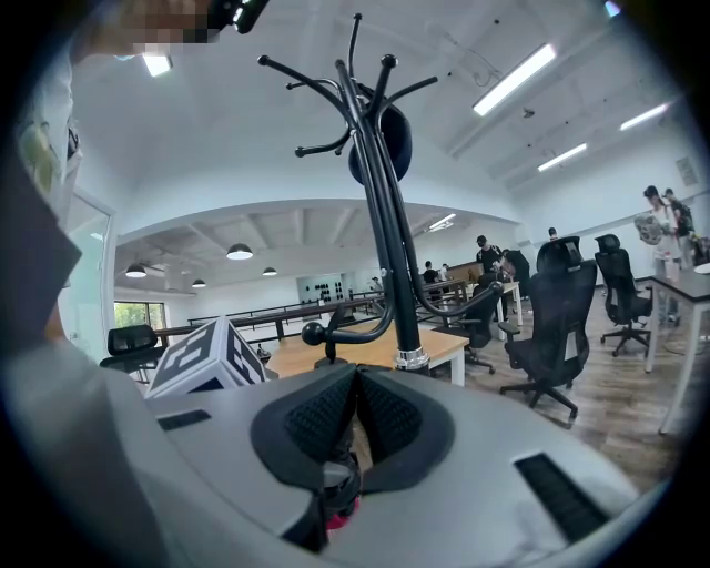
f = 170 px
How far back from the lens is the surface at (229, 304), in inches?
179.8 in
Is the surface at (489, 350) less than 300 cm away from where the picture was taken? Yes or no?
Yes
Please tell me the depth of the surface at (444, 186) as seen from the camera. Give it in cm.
246.7 cm
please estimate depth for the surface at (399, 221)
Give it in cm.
23.2 cm
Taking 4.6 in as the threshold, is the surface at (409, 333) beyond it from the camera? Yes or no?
Yes
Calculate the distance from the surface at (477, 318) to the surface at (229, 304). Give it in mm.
6163 mm
